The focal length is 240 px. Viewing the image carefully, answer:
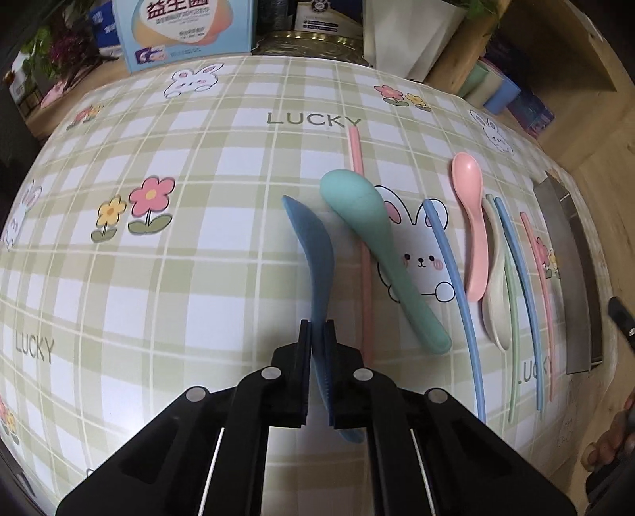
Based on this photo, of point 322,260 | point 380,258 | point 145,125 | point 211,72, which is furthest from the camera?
point 211,72

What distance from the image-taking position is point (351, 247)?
0.162 metres

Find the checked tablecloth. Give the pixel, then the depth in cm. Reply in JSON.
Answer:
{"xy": [159, 278], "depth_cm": 13.4}

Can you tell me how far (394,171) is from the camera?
0.196 meters

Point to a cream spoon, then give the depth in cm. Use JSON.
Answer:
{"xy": [494, 290], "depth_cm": 15.5}

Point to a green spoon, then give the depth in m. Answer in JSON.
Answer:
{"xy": [377, 246], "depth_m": 0.155}

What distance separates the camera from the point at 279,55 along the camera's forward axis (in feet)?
1.013

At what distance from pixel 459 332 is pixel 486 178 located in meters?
0.195

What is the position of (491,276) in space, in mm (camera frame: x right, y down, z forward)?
(138, 10, 156)

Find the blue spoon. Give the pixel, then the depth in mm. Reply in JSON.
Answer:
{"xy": [314, 254], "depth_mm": 132}

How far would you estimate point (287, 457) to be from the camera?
10.9cm

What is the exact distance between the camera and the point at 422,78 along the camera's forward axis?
320mm

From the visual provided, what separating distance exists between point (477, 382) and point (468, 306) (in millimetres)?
60

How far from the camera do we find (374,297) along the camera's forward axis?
15.2 centimetres

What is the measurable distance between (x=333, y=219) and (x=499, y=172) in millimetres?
260

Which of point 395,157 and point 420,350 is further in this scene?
point 395,157

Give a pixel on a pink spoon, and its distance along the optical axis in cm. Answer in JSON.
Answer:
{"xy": [472, 226], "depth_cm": 16.9}

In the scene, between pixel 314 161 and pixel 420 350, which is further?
pixel 314 161

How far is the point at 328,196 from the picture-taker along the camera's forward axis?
16.3 centimetres

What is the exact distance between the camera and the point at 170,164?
166mm

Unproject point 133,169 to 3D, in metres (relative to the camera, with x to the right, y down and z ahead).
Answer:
(-0.161, -0.083, 0.159)

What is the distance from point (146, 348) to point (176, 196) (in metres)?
0.110
